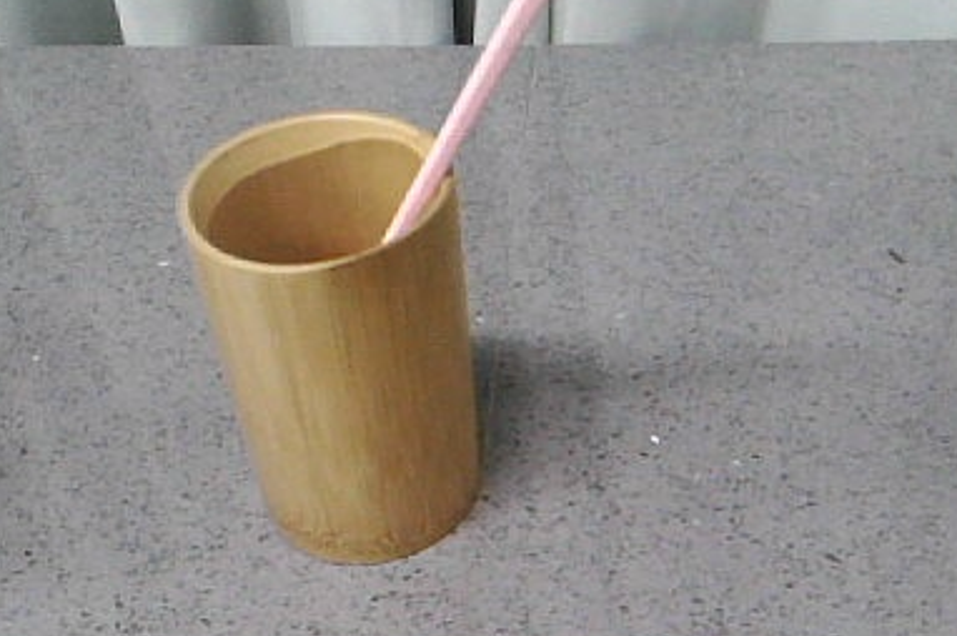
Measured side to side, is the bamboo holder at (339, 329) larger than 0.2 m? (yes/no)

No

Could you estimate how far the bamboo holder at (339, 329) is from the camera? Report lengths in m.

The estimated depth of the bamboo holder at (339, 329) from the camera is 0.346 m.

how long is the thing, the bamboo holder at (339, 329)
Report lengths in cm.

The object referred to as the bamboo holder at (339, 329) is roughly 14.7 cm long.

